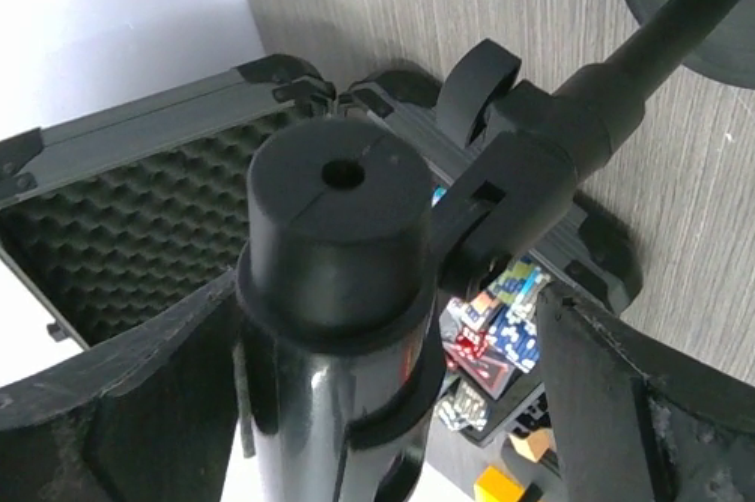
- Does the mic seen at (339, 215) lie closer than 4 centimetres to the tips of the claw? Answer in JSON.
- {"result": false}
